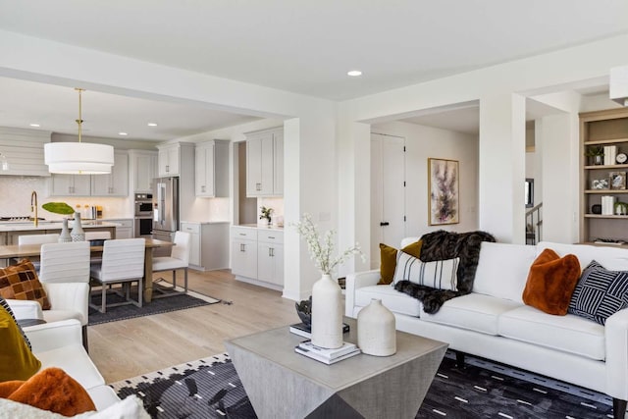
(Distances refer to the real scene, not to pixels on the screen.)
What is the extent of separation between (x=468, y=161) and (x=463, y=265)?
5.55 meters

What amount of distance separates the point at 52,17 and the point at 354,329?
301 centimetres

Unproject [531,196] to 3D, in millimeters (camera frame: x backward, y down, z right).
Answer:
(-9406, -271, 4617)

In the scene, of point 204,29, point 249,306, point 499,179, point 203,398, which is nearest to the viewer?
point 203,398

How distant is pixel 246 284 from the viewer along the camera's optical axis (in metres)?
6.71

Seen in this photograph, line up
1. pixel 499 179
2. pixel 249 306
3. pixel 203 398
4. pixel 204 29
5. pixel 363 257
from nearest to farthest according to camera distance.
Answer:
pixel 363 257, pixel 203 398, pixel 204 29, pixel 499 179, pixel 249 306

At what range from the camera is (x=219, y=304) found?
17.5ft

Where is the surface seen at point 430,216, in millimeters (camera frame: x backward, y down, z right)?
(-8016, 124, 2105)

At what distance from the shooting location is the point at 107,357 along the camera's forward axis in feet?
11.7

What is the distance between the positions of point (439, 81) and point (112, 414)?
15.3 feet

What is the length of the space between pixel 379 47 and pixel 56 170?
4.12 meters

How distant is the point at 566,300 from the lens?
2.95m

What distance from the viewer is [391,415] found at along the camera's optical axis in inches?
87.0

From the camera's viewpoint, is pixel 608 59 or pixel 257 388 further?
pixel 608 59

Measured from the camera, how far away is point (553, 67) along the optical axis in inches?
156

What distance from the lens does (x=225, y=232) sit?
8016 millimetres

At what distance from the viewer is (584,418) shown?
252cm

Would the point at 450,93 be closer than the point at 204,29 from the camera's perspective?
No

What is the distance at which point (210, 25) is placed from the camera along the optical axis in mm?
3307

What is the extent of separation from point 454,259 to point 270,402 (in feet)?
7.10

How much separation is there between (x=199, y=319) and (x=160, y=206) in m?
4.48

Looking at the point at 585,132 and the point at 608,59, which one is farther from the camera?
the point at 585,132

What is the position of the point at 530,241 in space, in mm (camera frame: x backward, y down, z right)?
(-8055, 589, 3936)
